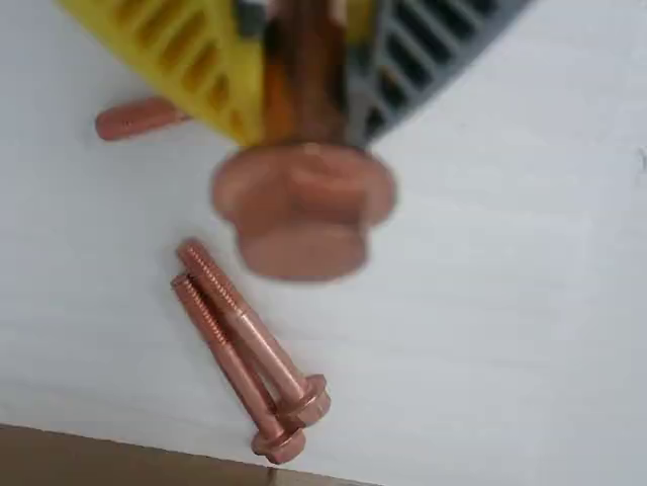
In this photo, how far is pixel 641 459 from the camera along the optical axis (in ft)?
0.742

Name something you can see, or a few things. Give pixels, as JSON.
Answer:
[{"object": "bolt", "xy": [301, 208]}]
